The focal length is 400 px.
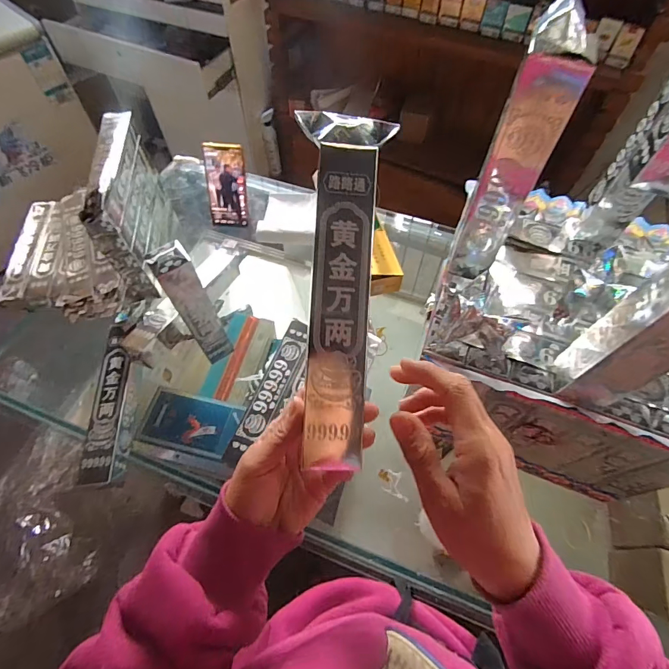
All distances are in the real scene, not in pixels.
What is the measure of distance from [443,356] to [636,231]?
0.315 meters

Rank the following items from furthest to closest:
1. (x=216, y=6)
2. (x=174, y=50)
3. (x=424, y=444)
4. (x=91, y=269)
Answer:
(x=174, y=50)
(x=216, y=6)
(x=91, y=269)
(x=424, y=444)

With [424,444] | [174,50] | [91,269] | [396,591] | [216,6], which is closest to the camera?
[424,444]

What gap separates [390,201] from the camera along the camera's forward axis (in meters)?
1.687

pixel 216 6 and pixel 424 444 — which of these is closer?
pixel 424 444

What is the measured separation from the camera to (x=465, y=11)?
1071 millimetres

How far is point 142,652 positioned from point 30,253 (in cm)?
66.3

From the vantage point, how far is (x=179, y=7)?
128.5cm

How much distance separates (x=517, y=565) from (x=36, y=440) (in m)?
1.275

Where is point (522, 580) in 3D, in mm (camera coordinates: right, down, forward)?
(111, 143, 243)

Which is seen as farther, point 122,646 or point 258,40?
point 258,40

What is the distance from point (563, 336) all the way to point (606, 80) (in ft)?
3.818

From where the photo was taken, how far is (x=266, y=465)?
302 mm

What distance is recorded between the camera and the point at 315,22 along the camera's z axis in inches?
52.06

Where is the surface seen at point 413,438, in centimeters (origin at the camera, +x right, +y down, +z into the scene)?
(5.0, 6.4, 25.5)

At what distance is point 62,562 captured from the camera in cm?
114.7

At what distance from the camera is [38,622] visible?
43.93 inches

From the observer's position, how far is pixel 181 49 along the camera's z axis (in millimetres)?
1387

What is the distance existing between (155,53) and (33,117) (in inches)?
19.40

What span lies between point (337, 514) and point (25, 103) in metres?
1.672

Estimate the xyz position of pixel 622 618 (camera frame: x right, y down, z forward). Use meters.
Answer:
(0.177, 0.172, 0.254)

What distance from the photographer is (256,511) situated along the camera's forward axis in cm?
30.6

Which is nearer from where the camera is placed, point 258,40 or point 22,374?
point 22,374
